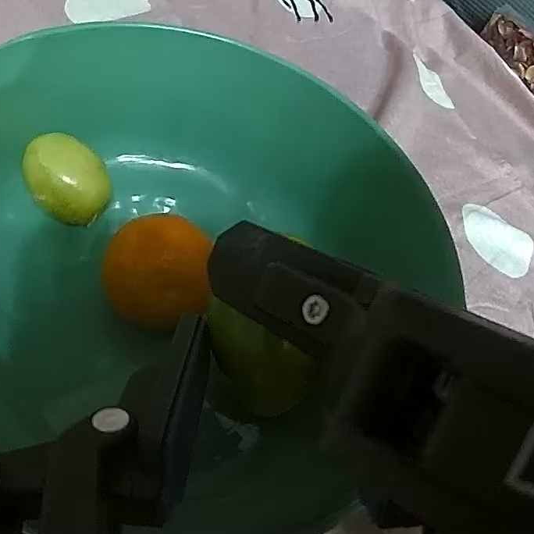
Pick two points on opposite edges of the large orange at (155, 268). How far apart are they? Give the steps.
True size ≈ 4.3 cm
Endpoints: (153, 329), (158, 214)
Apparent size = √((158 − 153)² + (329 − 214)²) = 115 px
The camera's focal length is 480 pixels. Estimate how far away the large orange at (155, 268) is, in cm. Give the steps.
Distance from the camera = focal length × true size ÷ apparent size = 480 × 4.3 ÷ 115 = 17.9 cm
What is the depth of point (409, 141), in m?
0.36
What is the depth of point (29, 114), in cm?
18.5
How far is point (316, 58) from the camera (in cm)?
39.4
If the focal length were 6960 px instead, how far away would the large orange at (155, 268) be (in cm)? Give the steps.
Distance from the camera = focal length × true size ÷ apparent size = 6960 × 4.3 ÷ 115 = 260.2 cm
